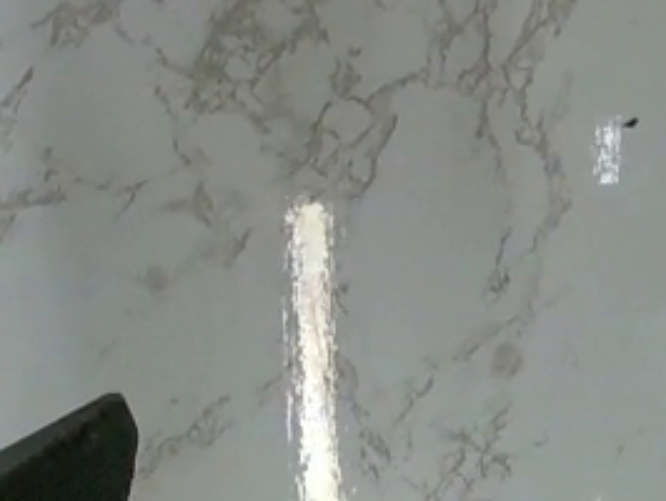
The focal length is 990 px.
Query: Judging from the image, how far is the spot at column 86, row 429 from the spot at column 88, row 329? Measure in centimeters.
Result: 19.8 centimeters
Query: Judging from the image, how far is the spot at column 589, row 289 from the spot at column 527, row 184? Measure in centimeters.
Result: 5.0 centimeters
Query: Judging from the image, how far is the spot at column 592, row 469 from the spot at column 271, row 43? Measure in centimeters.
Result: 20.8 centimeters
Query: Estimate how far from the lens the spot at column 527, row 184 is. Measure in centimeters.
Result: 36.3 centimeters
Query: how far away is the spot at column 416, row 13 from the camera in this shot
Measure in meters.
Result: 0.342 meters
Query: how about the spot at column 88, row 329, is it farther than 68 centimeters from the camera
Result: Nope
